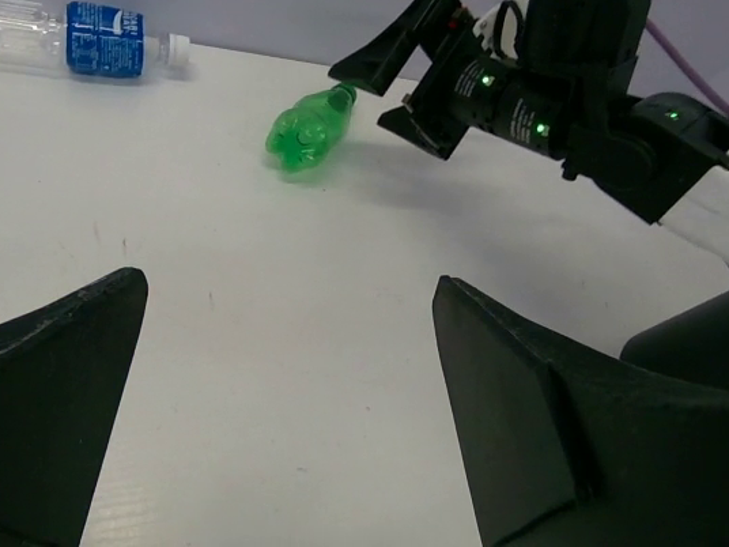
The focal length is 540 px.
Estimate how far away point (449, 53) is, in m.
0.428
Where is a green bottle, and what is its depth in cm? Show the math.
Pixel: (306, 131)
Edge pixels: (294, 104), (335, 145)
Apparent span = √((335 − 294)² + (145 − 104)²) = 58 px
True span ≈ 5.8 cm
Distance from the camera = focal length × true span / apparent span = 540 × 5.8 / 58 = 54.0 cm
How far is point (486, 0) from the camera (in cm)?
62.1
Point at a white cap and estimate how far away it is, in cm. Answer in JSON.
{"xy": [180, 44], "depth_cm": 53.6}
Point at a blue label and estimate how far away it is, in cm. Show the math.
Pixel: (105, 36)
Edge pixels: (67, 39), (142, 39)
Apparent span = 142 − 67 = 75 px
True span ≈ 6.7 cm
Distance from the camera = focal length × true span / apparent span = 540 × 6.7 / 75 = 48.2 cm
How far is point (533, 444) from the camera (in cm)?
8.5
